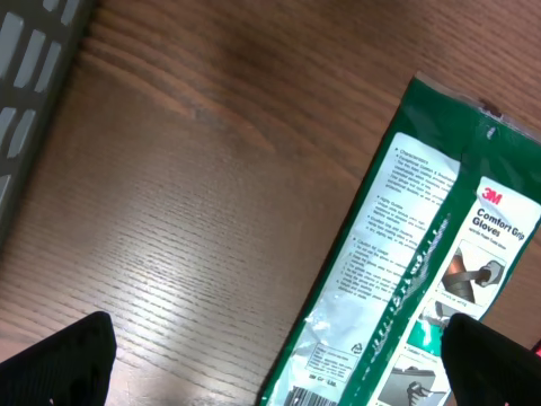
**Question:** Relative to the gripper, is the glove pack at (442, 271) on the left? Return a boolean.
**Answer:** false

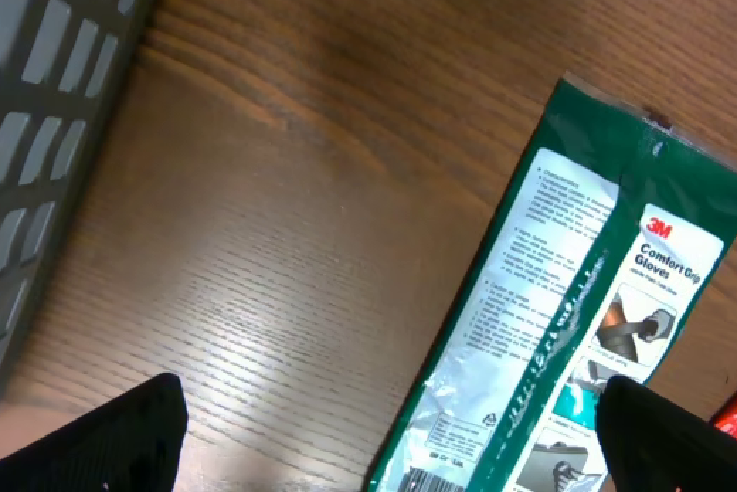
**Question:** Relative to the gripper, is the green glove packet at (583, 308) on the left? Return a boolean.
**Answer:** false

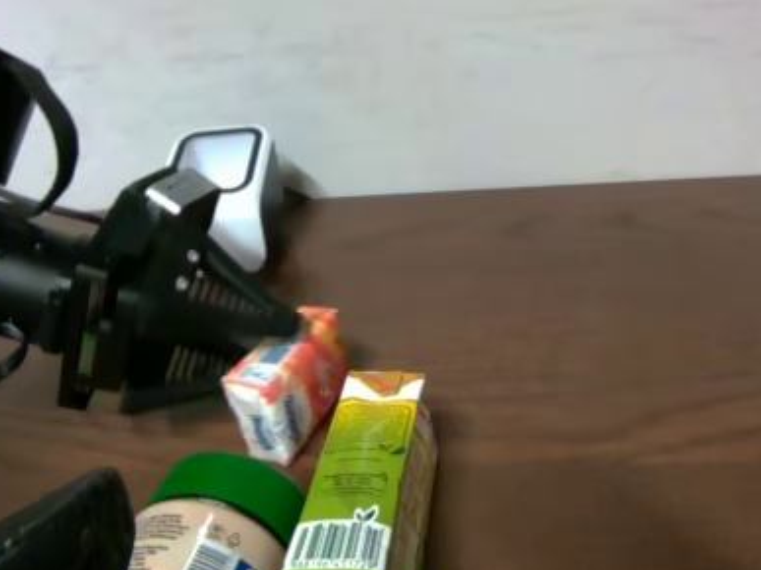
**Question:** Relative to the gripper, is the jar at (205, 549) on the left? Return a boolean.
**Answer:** true

